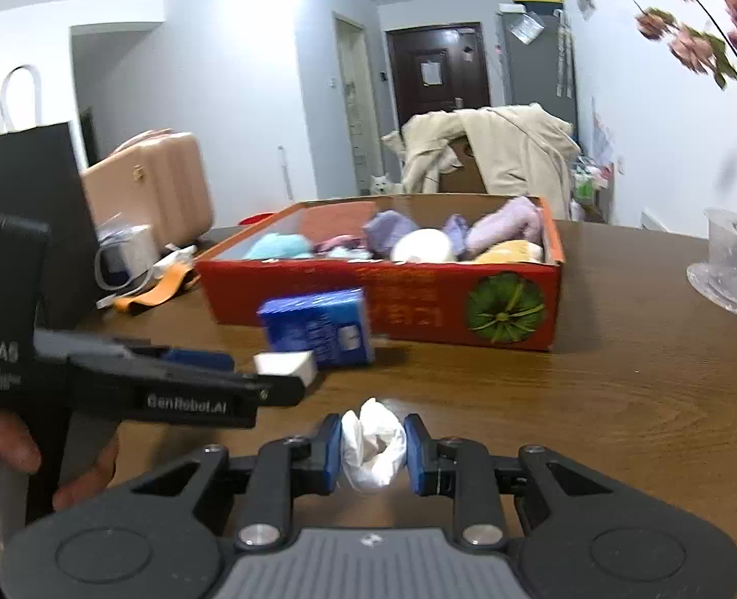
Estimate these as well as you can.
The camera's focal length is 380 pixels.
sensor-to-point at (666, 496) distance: 0.13 metres
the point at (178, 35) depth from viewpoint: 2.52 metres
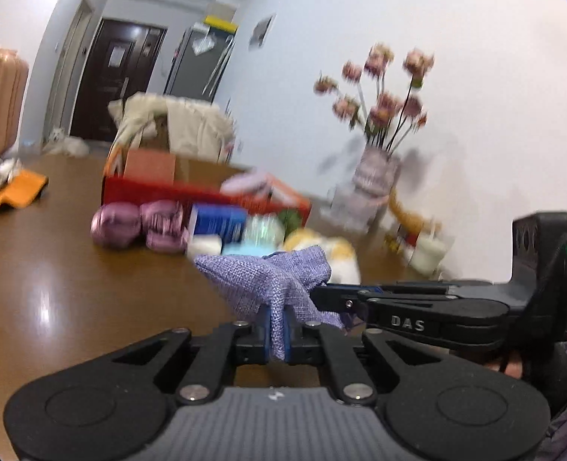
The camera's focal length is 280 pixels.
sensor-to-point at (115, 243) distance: 0.28 metres
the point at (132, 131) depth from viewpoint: 0.99 metres
